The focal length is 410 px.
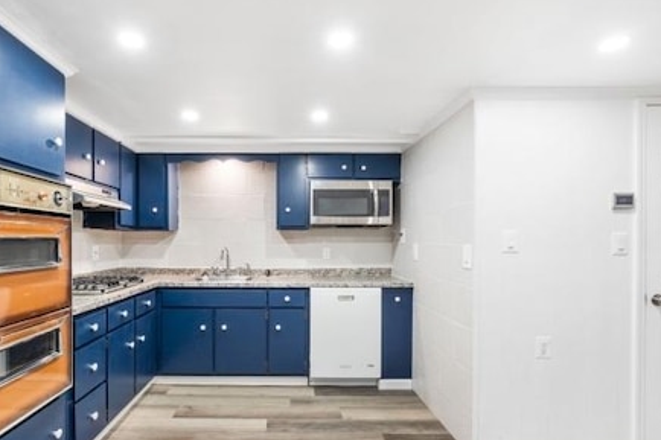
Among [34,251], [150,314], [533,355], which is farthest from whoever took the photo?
[150,314]

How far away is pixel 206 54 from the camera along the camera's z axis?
2.07 meters

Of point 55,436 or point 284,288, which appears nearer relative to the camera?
point 55,436

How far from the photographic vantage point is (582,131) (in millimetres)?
2666

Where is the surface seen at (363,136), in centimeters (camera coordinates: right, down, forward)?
(27, -73, 375)

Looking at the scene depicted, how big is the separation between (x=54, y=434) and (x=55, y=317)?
0.60 m

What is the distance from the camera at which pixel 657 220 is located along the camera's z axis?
2665mm

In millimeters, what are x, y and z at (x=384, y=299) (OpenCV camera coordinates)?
(466, 723, 3748)

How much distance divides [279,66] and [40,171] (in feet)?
4.34

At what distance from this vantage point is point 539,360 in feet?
8.43

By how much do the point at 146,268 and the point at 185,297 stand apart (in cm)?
84

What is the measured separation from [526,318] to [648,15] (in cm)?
159

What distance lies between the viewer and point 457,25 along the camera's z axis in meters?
1.89

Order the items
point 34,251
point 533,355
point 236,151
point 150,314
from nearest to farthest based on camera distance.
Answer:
point 34,251 < point 533,355 < point 150,314 < point 236,151

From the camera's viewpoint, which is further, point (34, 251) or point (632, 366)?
point (632, 366)

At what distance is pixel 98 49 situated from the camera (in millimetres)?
1978

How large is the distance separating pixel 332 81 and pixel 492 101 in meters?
0.97

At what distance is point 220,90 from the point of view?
2.58 m

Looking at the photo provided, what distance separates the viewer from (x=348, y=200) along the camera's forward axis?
4026 millimetres

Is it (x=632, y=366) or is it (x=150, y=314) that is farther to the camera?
(x=150, y=314)

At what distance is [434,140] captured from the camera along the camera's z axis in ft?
10.9

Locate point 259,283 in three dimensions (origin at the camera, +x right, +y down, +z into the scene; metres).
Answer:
(-0.66, 0.59, 3.68)

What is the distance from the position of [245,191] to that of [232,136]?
0.79m
